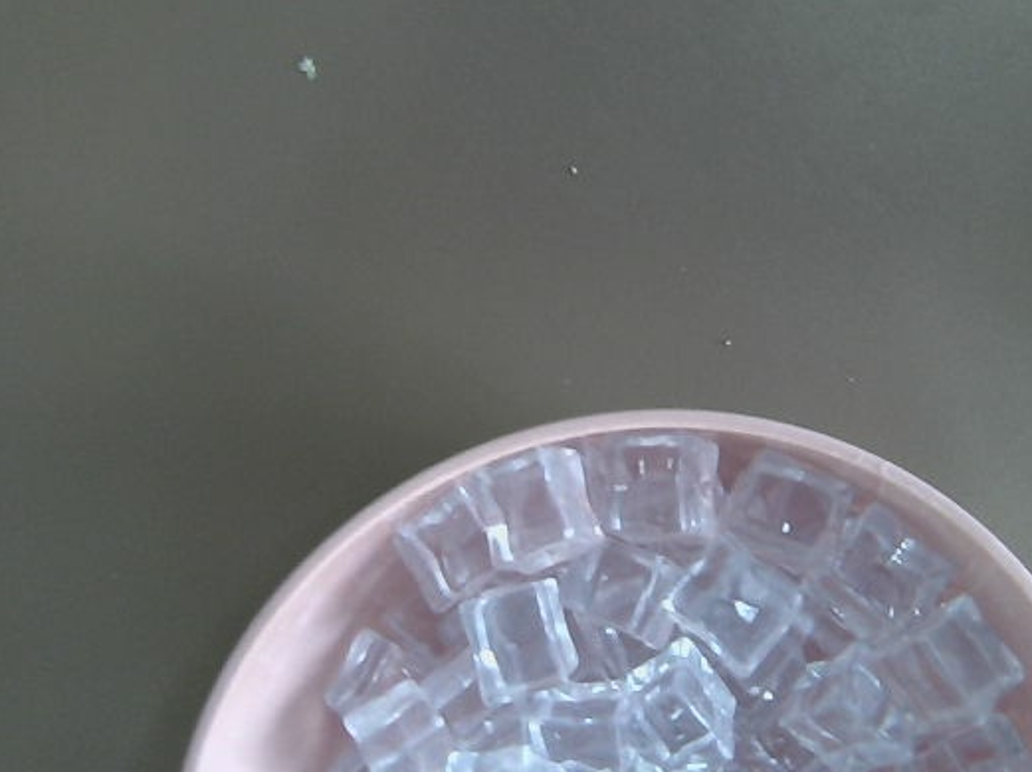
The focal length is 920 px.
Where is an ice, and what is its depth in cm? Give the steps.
Location: (514, 624)
Edge pixels: (504, 588), (533, 687)
Span in the image = √((533 - 504)² + (687 - 588)²) = 103 px
Physical span ≈ 2.4 cm
Distance from the camera = focal length × physical span / span in the image = 920 × 2.4 / 103 = 21.4 cm
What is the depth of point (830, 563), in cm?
21.0
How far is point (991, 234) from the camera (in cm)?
27.8
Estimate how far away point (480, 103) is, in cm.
27.2
